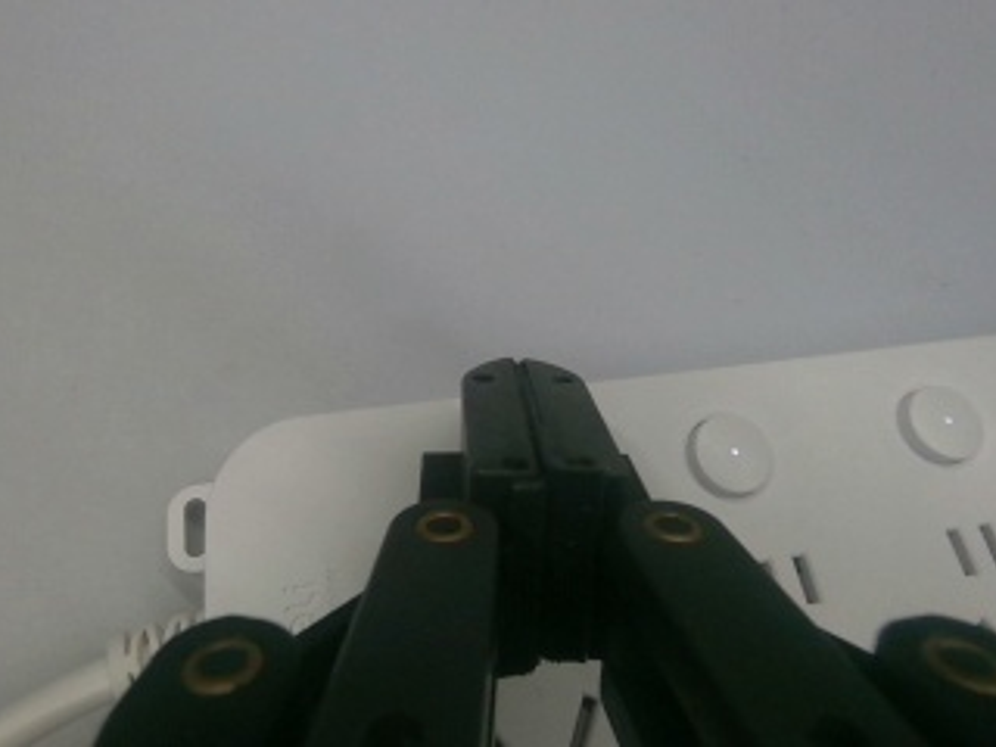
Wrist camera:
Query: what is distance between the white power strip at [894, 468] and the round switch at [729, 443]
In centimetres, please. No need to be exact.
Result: About 3 centimetres.
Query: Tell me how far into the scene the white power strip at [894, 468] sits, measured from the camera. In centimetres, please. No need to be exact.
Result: About 12 centimetres.
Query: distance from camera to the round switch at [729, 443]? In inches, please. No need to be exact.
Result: About 5 inches.
